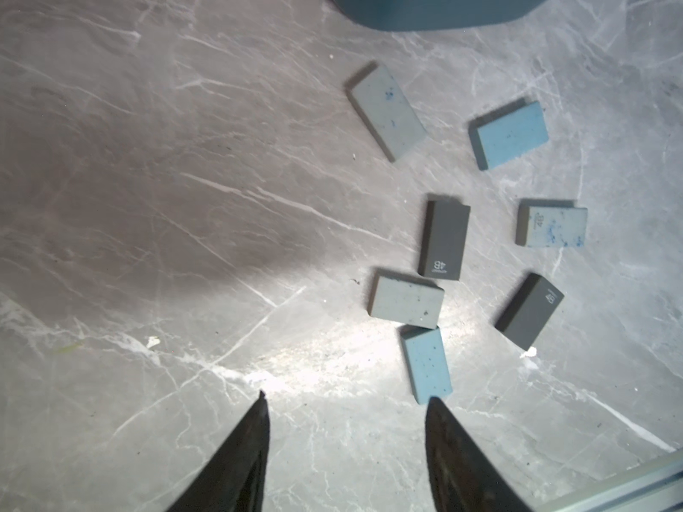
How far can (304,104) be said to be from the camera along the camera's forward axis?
16.2 cm

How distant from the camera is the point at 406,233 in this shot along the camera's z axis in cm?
18.1

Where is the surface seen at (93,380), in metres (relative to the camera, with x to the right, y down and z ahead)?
(-0.140, 0.066, 0.167)

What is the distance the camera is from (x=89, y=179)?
0.154m

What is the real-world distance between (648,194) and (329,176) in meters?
0.233

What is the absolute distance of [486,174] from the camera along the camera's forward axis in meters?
0.183

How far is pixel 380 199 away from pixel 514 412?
179mm

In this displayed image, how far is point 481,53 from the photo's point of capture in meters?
0.172

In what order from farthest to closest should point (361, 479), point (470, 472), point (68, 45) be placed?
point (361, 479)
point (68, 45)
point (470, 472)

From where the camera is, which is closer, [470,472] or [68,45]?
[470,472]

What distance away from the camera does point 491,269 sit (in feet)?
0.632

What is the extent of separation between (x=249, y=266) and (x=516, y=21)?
215 mm

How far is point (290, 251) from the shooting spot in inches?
6.79

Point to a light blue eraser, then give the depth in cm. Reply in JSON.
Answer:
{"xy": [427, 365], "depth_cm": 18.4}

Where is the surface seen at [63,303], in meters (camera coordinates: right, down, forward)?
(-0.150, 0.024, 0.160)

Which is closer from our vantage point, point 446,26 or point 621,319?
point 446,26

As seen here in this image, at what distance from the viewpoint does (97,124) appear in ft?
0.495

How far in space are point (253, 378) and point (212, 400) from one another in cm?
2.7
